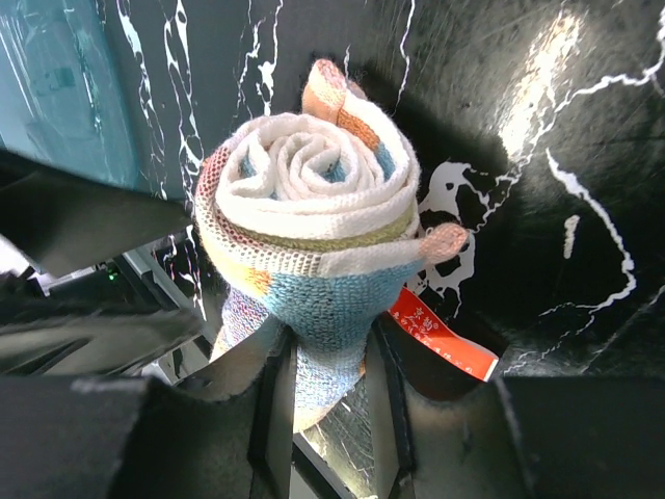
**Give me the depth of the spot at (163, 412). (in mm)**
39 millimetres.

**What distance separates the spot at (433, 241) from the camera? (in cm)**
10.1 centimetres.

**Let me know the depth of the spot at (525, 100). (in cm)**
9.5 centimetres.

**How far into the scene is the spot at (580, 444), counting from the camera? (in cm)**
3.1 centimetres.

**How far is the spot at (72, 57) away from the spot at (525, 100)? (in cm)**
34.1 centimetres.

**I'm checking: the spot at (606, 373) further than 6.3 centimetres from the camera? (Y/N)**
Y.

